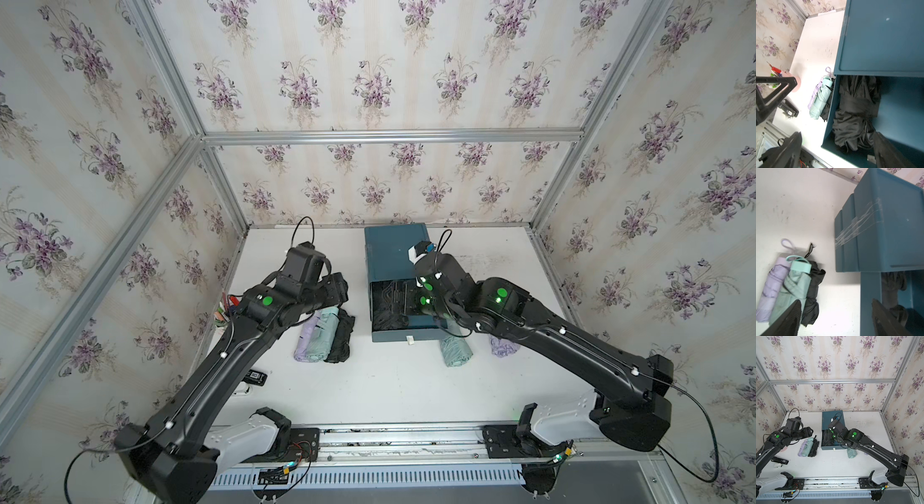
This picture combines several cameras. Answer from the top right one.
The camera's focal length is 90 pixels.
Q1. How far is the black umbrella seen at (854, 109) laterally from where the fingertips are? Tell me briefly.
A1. My estimate is 36 mm right.

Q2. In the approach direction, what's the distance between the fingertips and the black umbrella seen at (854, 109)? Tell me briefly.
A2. Close to 79 mm.

